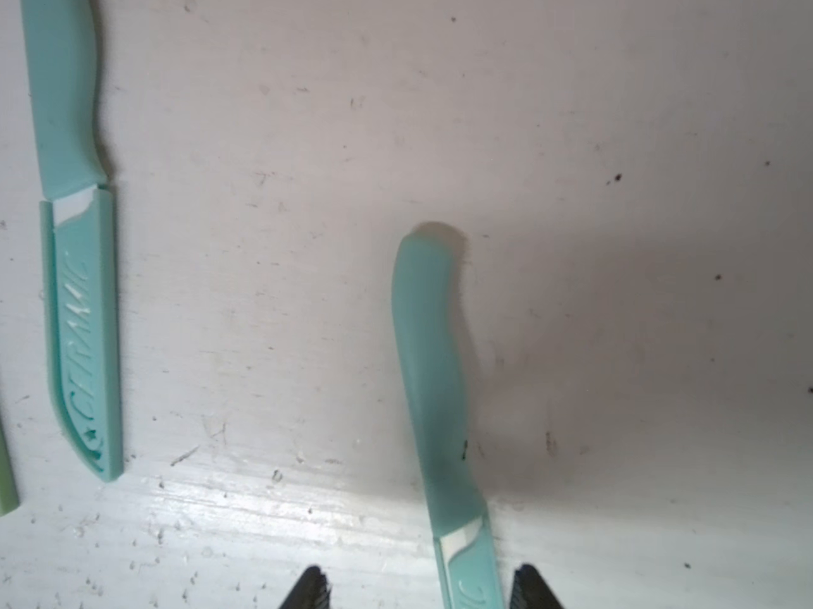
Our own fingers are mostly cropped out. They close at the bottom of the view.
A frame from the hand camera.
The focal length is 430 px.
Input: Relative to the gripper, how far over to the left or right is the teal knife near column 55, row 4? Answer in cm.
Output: left 10.9
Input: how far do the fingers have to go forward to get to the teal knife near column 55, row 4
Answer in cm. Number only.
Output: 9.3
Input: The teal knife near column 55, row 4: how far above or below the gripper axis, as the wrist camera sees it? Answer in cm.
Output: up 11.6
